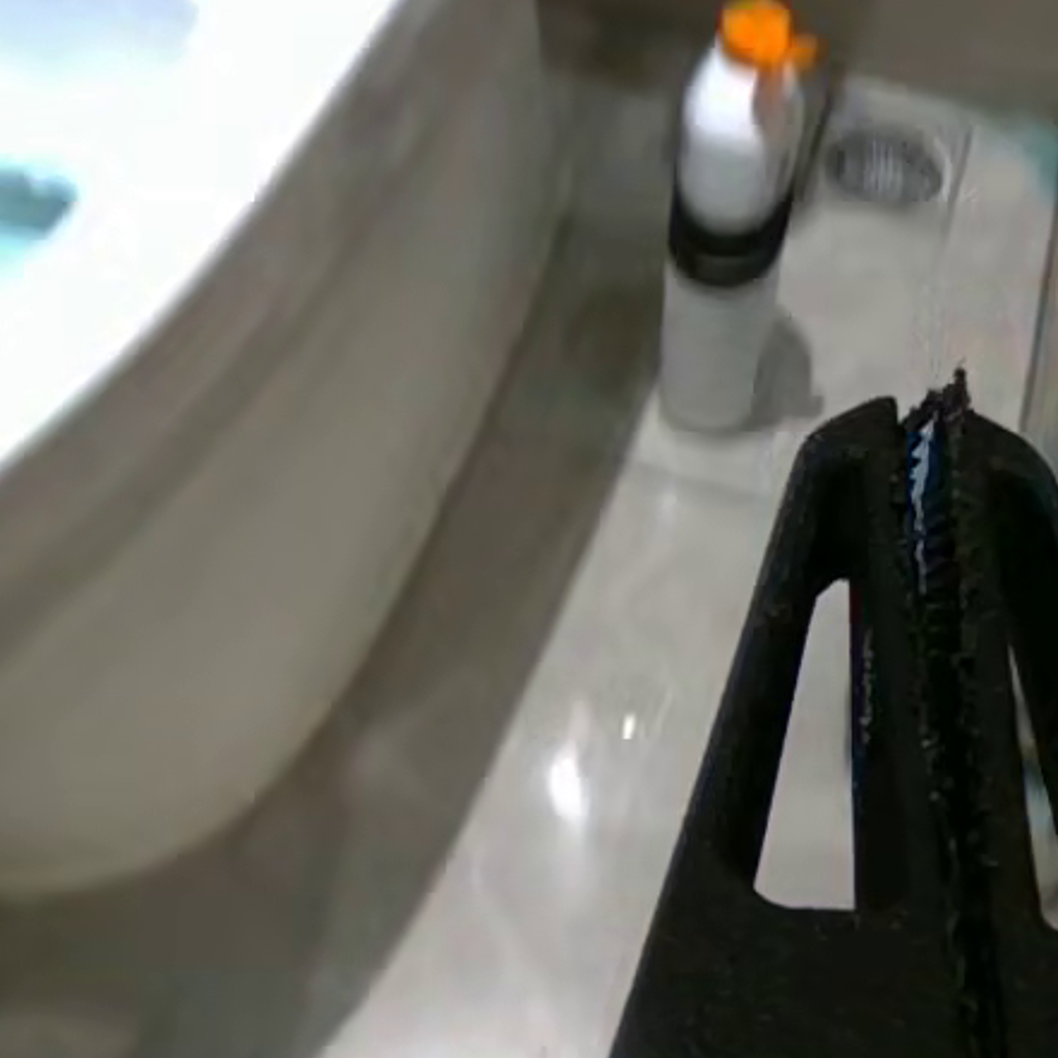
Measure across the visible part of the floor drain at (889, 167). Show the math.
Physical span ≈ 7.9 cm
Opposite edges: (827, 157), (945, 177)
Span in pixels = √((945 - 827)² + (177 - 157)²) = 120 px
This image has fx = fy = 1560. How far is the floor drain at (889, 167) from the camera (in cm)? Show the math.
Distance from the camera = focal length × physical span / span in pixels = 1560 × 7.9 / 120 = 102.7 cm
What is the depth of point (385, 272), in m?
0.685
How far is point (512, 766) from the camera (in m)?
0.779
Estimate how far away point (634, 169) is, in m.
1.006
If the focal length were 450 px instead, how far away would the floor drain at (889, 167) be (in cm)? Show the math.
Distance from the camera = focal length × physical span / span in pixels = 450 × 7.9 / 120 = 29.6 cm
